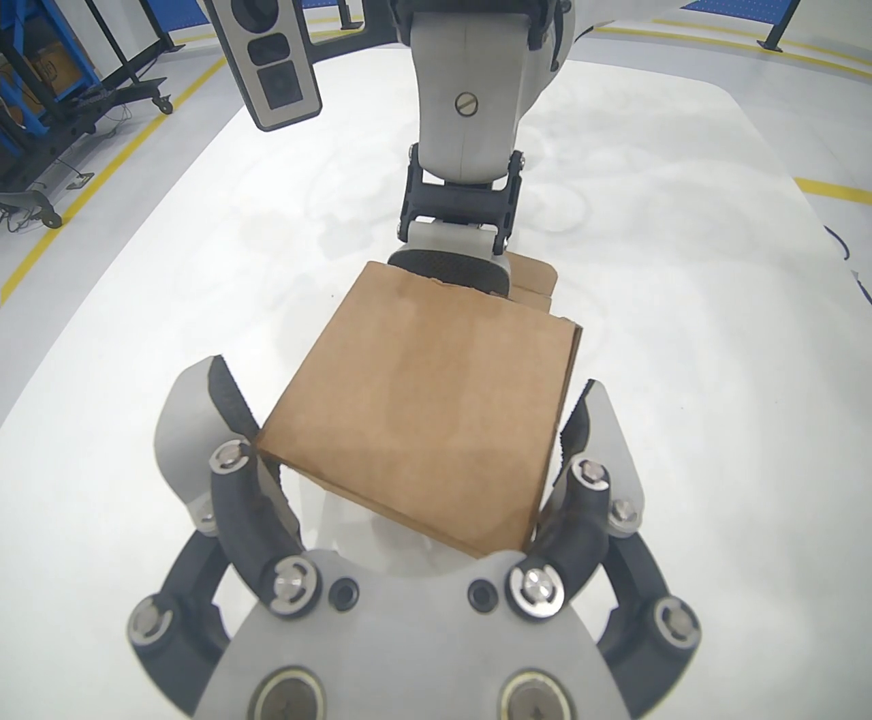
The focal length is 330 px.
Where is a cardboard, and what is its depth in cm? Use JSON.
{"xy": [425, 403], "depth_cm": 9.5}
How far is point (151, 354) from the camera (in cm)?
20.6
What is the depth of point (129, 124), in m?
1.762
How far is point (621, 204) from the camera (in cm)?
26.2
